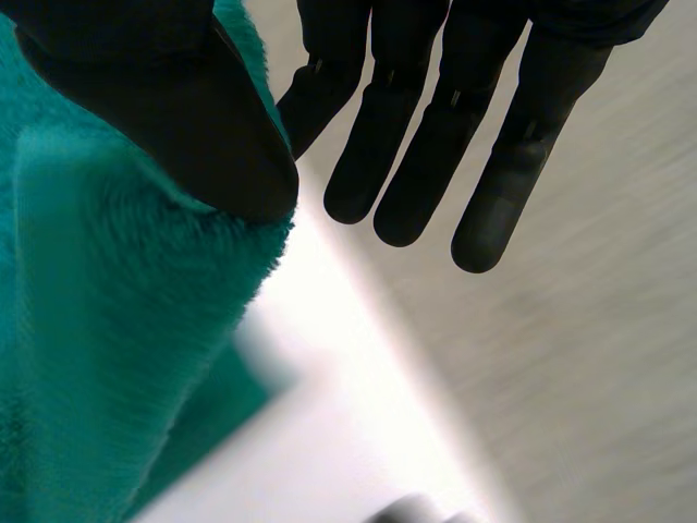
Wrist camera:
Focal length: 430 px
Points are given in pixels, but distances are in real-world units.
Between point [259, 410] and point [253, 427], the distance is 12 mm.
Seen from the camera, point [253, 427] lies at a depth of 263 mm.
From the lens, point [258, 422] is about 267 mm away.
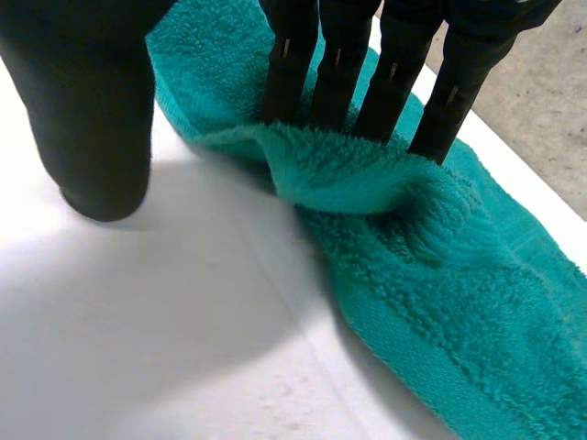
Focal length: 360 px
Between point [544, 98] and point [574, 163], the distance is 100 mm.
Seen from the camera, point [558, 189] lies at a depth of 507 mm.
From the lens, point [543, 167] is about 515 mm away.
